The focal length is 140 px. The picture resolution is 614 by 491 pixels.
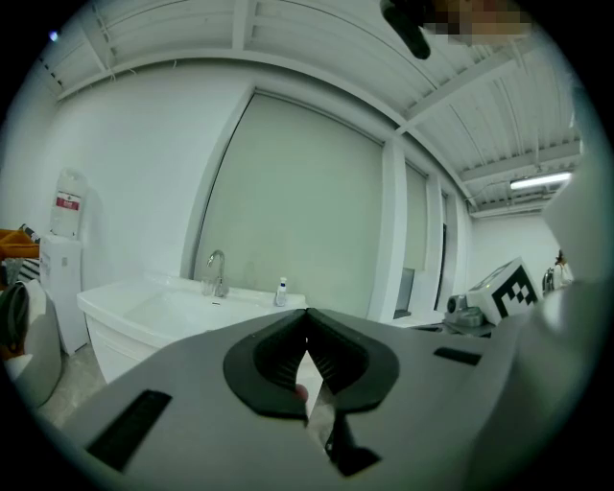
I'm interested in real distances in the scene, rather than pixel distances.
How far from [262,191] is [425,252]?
2149 millimetres

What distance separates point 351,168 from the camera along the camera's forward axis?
1252 millimetres

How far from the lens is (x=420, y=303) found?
1.600 metres

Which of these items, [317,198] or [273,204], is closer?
[273,204]

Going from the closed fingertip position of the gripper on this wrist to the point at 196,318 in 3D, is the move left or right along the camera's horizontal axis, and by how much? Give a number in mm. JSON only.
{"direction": "left", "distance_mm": 514}

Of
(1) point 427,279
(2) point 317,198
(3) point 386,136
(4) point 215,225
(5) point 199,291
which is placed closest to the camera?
(5) point 199,291

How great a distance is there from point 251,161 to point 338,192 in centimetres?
73.6

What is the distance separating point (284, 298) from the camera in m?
0.763

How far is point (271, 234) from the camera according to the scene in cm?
98.8

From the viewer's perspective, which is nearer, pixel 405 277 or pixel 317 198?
pixel 317 198

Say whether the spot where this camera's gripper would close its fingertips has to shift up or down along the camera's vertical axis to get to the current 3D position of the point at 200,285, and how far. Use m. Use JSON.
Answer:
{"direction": "down", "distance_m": 0.176}

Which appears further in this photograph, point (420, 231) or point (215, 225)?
point (420, 231)

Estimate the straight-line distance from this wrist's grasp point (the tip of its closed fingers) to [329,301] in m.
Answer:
1.118

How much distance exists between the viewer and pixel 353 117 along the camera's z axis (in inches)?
46.94

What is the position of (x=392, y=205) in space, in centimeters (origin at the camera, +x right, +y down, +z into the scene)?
(85.2, -37.0, 126.8)

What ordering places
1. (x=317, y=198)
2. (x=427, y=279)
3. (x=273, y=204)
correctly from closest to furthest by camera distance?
(x=273, y=204), (x=317, y=198), (x=427, y=279)

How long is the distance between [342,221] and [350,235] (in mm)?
143

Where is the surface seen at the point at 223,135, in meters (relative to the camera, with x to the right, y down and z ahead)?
(-0.572, -0.747, 0.781)

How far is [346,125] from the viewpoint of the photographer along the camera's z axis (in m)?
1.250

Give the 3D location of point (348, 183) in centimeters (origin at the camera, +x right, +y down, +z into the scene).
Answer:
(39.0, -54.5, 123.1)

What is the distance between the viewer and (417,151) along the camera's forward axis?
4.812ft

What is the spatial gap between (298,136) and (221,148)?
643 mm

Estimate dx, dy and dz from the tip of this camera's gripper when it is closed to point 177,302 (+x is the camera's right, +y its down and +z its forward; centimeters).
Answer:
(-61.7, 23.0, 41.7)

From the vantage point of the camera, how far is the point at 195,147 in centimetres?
68.0

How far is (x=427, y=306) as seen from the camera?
1508 mm

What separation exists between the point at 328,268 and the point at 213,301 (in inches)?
32.48

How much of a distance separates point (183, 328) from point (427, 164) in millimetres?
2934
